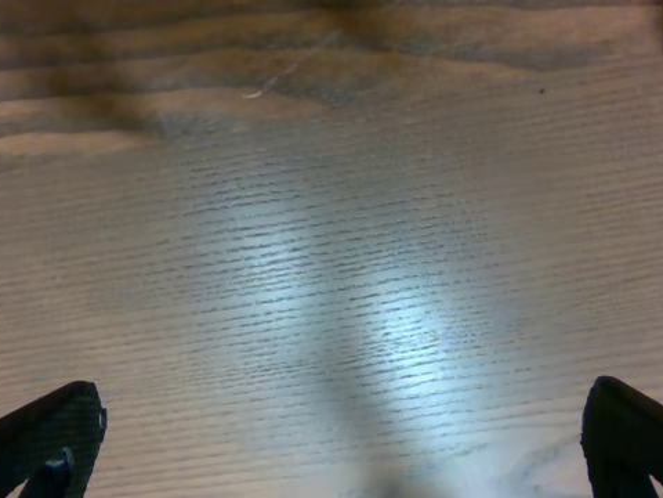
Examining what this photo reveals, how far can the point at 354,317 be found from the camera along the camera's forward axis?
19.7 cm

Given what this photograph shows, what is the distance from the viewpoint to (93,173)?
0.159m

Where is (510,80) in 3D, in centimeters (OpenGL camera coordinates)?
(6.5, 6.1, -16.5)

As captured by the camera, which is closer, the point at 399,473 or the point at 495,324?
the point at 495,324

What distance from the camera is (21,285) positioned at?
173 millimetres

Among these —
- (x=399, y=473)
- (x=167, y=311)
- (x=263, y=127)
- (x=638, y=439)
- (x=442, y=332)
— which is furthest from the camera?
(x=399, y=473)

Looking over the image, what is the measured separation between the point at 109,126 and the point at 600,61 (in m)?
0.178

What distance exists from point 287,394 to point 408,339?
62 millimetres

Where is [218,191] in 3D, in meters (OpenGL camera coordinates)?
(-0.043, 0.022, -0.168)

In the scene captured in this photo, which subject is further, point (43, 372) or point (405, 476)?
point (405, 476)

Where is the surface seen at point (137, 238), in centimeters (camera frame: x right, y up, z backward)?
(-7.5, 0.4, -17.1)

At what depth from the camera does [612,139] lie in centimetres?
17.9

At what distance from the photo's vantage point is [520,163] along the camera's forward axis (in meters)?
0.178

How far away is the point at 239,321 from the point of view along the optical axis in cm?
19.1

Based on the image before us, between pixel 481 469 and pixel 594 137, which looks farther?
pixel 481 469

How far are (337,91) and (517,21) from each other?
0.067m

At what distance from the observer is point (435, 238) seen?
187mm

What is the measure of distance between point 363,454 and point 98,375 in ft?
0.444

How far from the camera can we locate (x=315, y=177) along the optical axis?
17.0 cm

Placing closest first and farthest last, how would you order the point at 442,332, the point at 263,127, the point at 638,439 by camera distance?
the point at 638,439, the point at 263,127, the point at 442,332

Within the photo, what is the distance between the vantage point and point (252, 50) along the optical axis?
150 mm

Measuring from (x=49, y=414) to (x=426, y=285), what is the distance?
0.152 m

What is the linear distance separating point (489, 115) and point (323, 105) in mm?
62
